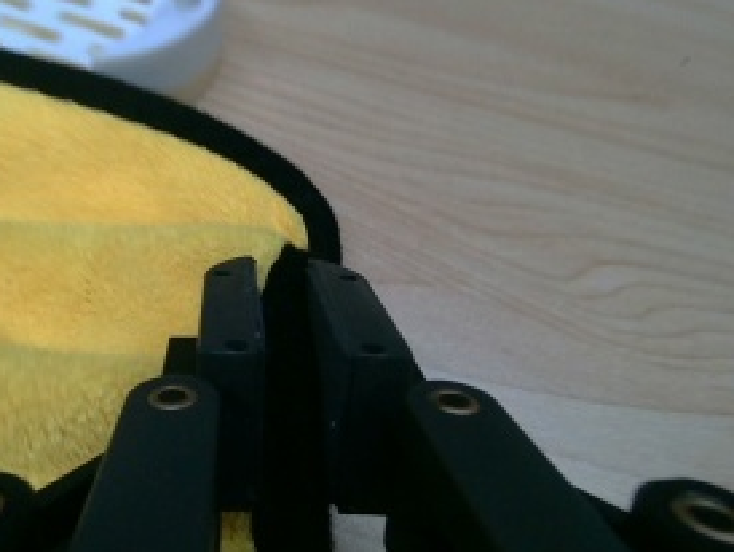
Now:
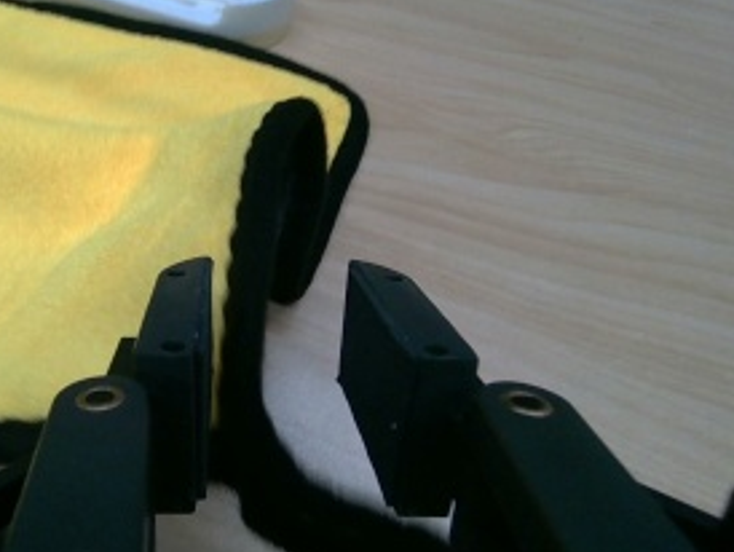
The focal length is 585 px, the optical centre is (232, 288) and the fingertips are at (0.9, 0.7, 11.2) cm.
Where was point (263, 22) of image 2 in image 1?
[174, 72]
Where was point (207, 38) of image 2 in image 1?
[89, 90]
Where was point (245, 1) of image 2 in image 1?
[139, 40]
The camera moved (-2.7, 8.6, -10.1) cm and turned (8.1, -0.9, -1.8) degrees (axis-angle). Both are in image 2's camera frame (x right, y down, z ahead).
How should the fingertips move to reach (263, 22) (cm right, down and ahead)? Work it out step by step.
In image 1: (174, 72)
Lens distortion: small
With the camera's turn undone = (174, 72) rotated by (-8.1, 0.9, 1.8) degrees = (191, 161)
Parallax in y = 161 - 22 = 139 px
Pixels from centre = 161 - 288 = -127 px
Depth = (focal length * move down - pixels from centre * move ahead) / parallax = (585 * 8.6 - (-127) * (-10.1)) / 139 = (5031 - 1282.7) / 139 = 3748.3 / 139 = 27.0 cm
Right of the camera = (x - centre x) * depth / focal length = (263 - 232) * 27.0 / 585 = 1.4 cm
Down from the camera = (y - centre y) * depth / focal length = (22 - 288) * 27.0 / 585 = -12.3 cm
From the fingertips = (right, down, depth) - fingertips = (1.4, -12.3, 27.0) - (0.9, 0.7, 11.2) = (0.5, -13.0, 15.8) cm
Is that point where the fingertips would close? no
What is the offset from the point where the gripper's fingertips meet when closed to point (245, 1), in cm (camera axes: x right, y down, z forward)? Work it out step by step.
In image 1: (139, 40)
Lens distortion: small
With the camera's turn undone = (139, 40) rotated by (-8.1, 0.9, 1.8) degrees = (159, 131)
Parallax in y = 131 - 1 = 130 px
Pixels from centre = 131 - 288 = -157 px
Depth = (focal length * move down - pixels from centre * move ahead) / parallax = (585 * 8.6 - (-157) * (-10.1)) / 130 = (5031 - 1585.7) / 130 = 3445.3 / 130 = 26.5 cm
Right of the camera = (x - centre x) * depth / focal length = (245 - 232) * 26.5 / 585 = 0.6 cm
Down from the camera = (y - centre y) * depth / focal length = (1 - 288) * 26.5 / 585 = -13.0 cm
From the fingertips = (right, down, depth) - fingertips = (0.6, -13.0, 26.5) - (0.9, 0.7, 11.2) = (-0.3, -13.7, 15.3) cm
Is that point where the fingertips would close? no
